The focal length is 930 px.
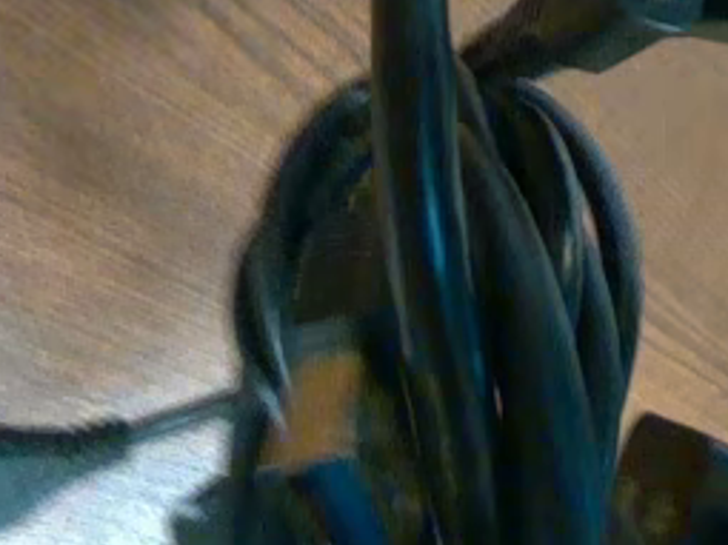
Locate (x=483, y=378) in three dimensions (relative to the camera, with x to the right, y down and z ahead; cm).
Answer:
(1.1, 1.0, 8.5)

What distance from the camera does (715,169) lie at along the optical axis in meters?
0.45

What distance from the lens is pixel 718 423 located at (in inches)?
20.31

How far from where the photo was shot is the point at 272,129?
12.20 inches

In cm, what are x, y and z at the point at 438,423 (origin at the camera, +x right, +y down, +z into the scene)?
(0.7, 1.3, 8.4)

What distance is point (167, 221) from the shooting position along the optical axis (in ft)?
0.98

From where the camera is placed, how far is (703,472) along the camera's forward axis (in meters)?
0.20

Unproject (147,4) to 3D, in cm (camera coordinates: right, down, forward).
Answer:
(-6.0, -7.7, 27.7)

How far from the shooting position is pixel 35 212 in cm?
27.9

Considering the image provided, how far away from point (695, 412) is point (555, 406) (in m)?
0.46

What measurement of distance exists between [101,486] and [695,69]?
306 millimetres

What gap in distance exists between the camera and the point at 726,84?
435 mm

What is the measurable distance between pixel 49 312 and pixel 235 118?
0.256 ft

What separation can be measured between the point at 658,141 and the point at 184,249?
0.748 ft

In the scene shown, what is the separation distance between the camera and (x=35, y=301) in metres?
0.29

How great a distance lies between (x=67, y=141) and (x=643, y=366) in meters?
0.30

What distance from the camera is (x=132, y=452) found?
317mm
